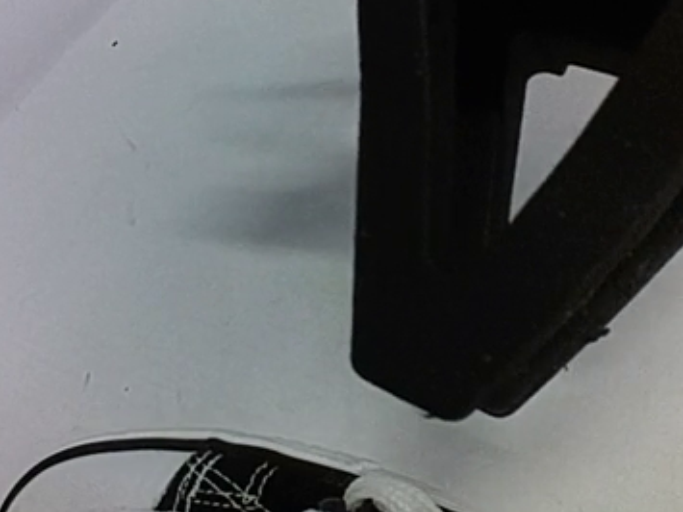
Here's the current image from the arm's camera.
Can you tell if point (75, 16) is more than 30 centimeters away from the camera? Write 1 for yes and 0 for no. 1
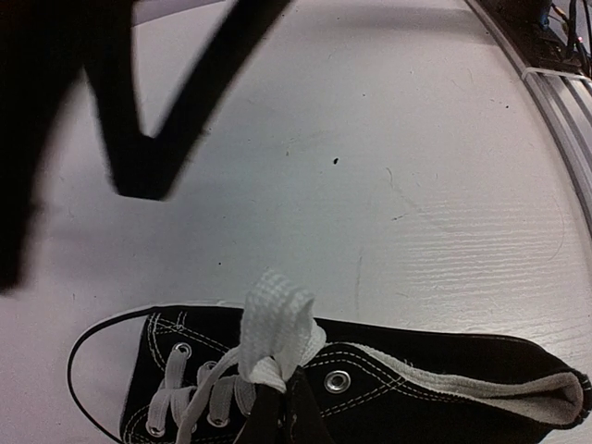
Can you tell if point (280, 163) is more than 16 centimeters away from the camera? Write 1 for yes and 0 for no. 1
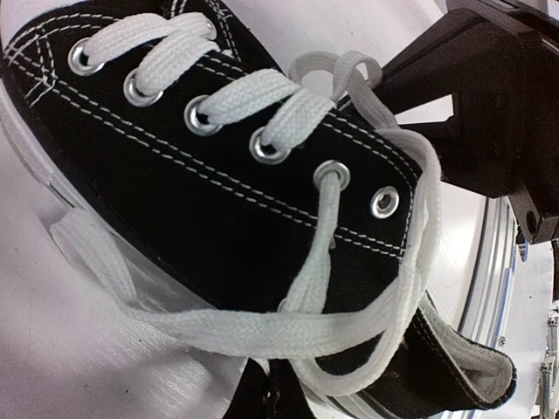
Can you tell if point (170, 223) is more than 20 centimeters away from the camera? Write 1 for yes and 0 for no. 0
